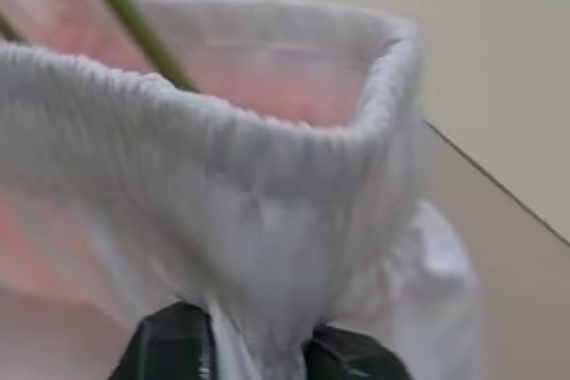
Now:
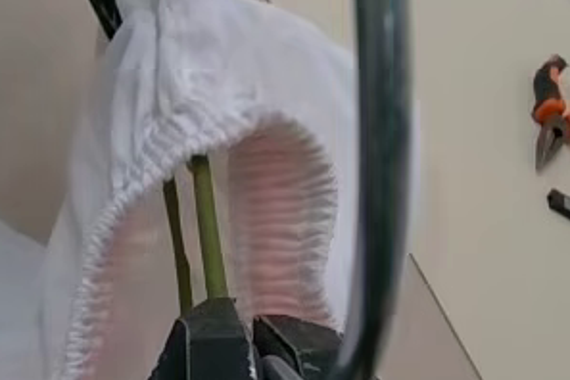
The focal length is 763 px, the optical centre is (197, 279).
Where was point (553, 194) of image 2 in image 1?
out of view
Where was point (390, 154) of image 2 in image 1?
moved
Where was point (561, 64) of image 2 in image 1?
out of view
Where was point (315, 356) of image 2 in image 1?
on the gripper
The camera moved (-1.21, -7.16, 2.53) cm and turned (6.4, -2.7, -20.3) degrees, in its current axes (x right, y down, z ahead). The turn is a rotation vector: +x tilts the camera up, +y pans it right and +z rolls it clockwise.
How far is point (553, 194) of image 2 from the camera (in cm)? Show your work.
Same point in image 1: out of view, so can't triangulate
Estimated depth: about 46.4 cm
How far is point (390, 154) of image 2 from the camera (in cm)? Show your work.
Same point in image 1: it moved, so can't triangulate
Estimated depth: about 6.3 cm
